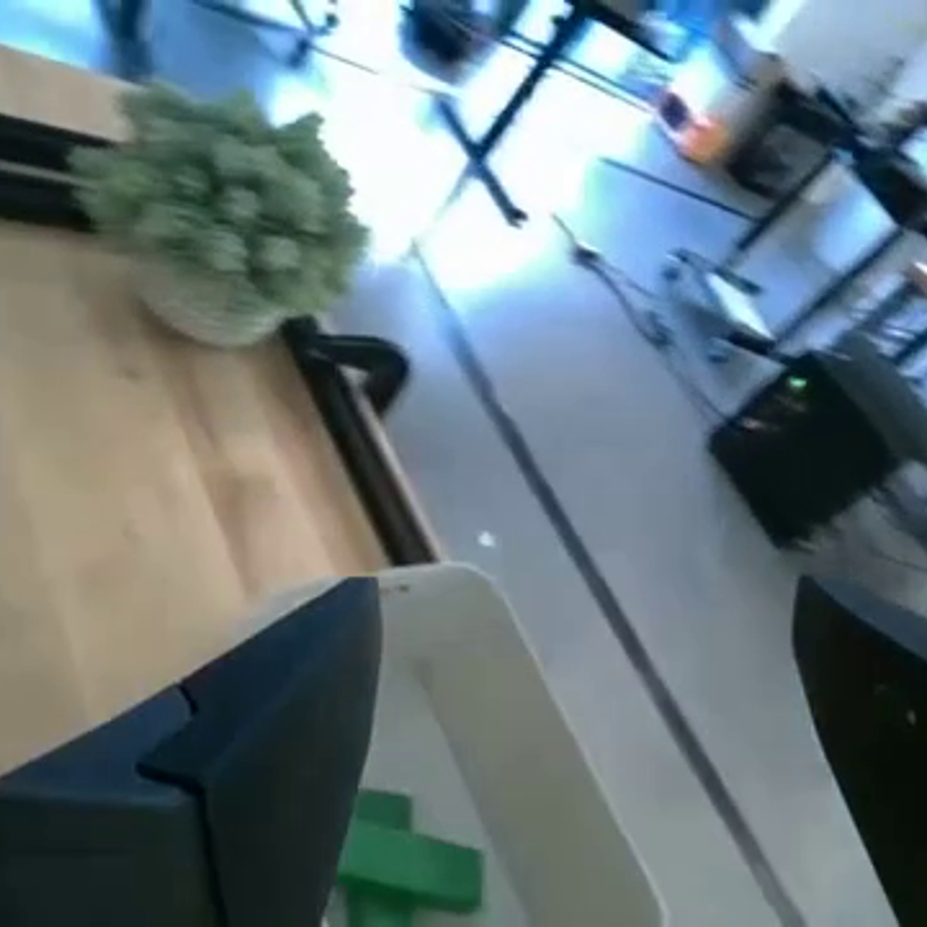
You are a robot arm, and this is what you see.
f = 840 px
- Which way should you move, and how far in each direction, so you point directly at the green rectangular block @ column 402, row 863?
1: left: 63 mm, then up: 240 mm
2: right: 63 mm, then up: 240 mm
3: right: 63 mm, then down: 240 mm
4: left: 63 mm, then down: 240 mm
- 4
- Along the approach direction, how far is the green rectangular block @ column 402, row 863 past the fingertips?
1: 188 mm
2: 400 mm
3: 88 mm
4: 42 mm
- 1
